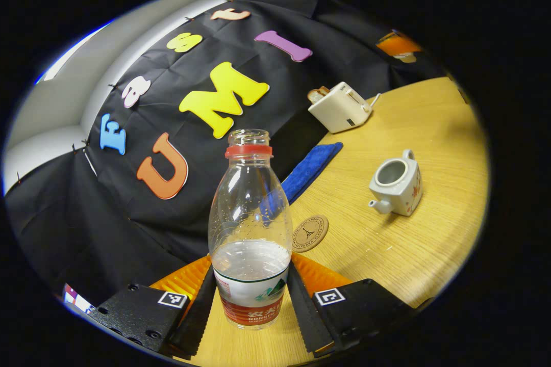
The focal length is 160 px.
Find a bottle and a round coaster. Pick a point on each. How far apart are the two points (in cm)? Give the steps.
Bottle: at (250, 220), depth ≈ 9.0 cm
Round coaster: at (311, 231), depth ≈ 29.3 cm
Difference in the image plane ≈ 14.0 cm
Depth difference = 29.3 - 9.0 = 20.3 cm
Straight-line distance = √(difference in the image plane² + depth difference²) = √(14.0² + 20.3²) = 24.7 cm
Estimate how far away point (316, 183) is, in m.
0.436
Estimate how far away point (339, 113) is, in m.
0.417
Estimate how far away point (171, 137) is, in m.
0.627
